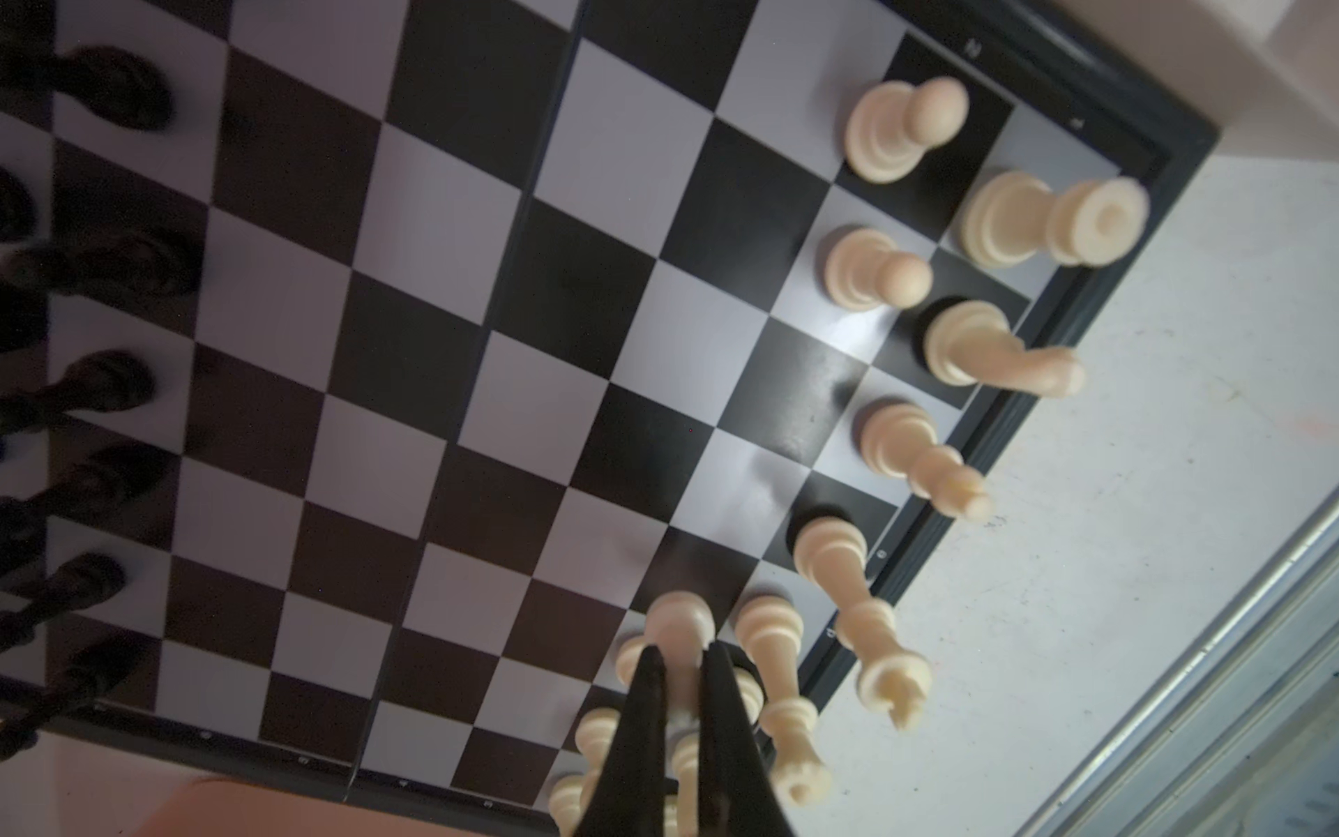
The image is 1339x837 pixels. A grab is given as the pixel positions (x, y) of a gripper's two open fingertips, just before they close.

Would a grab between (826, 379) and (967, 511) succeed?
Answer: Yes

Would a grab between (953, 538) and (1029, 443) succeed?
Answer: No

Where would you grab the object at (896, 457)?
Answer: [[871, 501], [939, 395]]

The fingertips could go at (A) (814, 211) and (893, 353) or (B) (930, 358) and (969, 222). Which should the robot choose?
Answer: A

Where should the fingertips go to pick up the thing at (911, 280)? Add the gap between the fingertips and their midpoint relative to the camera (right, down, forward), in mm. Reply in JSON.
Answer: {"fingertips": [[794, 278], [935, 263]], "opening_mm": 30, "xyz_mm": [40, -28, 97]}

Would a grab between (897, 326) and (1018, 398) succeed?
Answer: Yes

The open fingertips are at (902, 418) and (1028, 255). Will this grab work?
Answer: No

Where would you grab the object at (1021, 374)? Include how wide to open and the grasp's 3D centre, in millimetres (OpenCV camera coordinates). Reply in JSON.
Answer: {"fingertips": [[902, 295], [1028, 400]], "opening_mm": 40, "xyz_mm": [64, -13, 101]}

